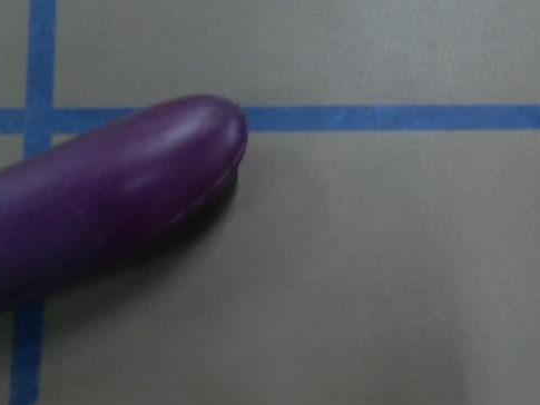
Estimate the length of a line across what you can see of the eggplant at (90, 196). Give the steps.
Physical size ≈ 4.0 cm
Edge pixels: (67, 141), (117, 261)
Size in the image = √((117 − 67)² + (261 − 141)²) = 130 px
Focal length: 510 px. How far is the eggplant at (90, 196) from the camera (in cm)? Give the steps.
Depth = focal length × physical size / size in the image = 510 × 4.0 / 130 = 15.7 cm
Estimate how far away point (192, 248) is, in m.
0.184
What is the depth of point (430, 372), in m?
0.182
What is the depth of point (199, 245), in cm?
18.4
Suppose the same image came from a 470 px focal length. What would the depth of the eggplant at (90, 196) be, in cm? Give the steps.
Depth = focal length × physical size / size in the image = 470 × 4.0 / 130 = 14.5 cm
